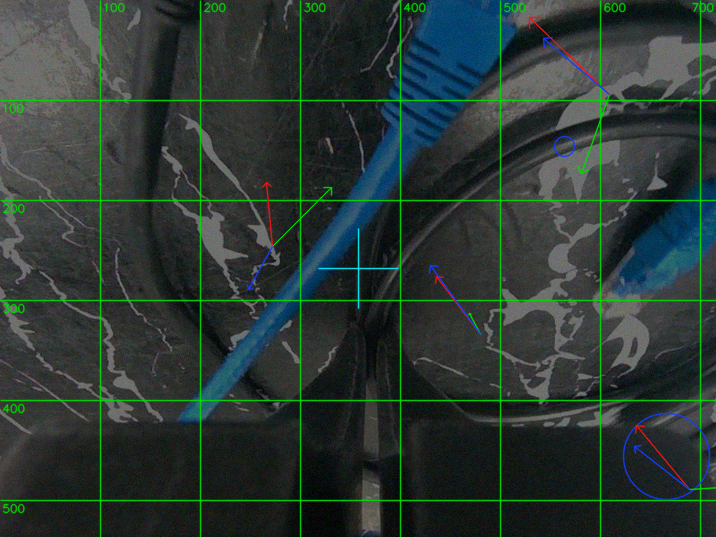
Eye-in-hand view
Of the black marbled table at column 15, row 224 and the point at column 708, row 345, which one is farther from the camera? The point at column 708, row 345 is further away.
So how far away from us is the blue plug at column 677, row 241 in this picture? It's 10.8 centimetres away.
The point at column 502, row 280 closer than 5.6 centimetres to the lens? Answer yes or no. No
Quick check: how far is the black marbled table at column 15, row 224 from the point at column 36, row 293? About 2.6 centimetres apart.
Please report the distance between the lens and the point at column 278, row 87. The depth is 10.0 centimetres.
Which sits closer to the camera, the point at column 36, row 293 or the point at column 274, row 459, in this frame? The point at column 274, row 459 is closer.
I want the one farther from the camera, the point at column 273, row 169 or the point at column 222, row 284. Looks like the point at column 222, row 284.
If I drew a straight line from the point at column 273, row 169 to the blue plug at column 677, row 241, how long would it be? About 9.4 centimetres apart.
